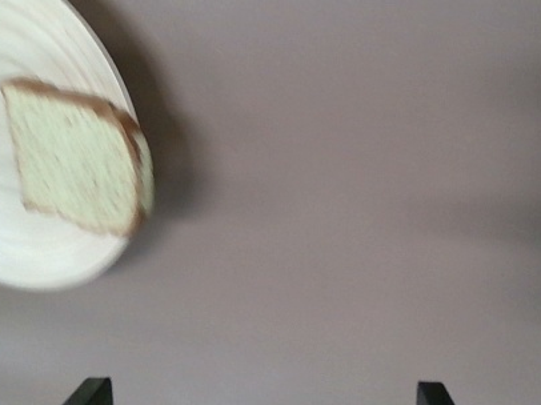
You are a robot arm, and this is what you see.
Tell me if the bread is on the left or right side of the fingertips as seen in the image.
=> Left
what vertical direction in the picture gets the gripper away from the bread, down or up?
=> Down
